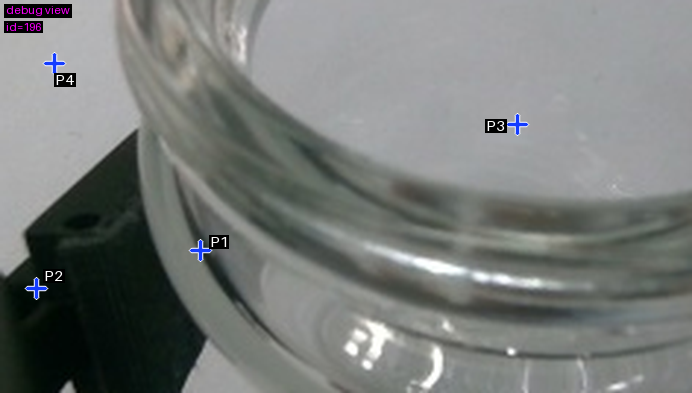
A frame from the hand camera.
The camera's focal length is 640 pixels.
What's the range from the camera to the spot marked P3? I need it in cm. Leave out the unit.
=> 17.5
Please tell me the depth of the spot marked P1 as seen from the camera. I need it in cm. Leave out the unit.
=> 8.2
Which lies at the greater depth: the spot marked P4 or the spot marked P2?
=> spot marked P4
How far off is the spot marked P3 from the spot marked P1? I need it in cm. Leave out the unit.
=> 11.7
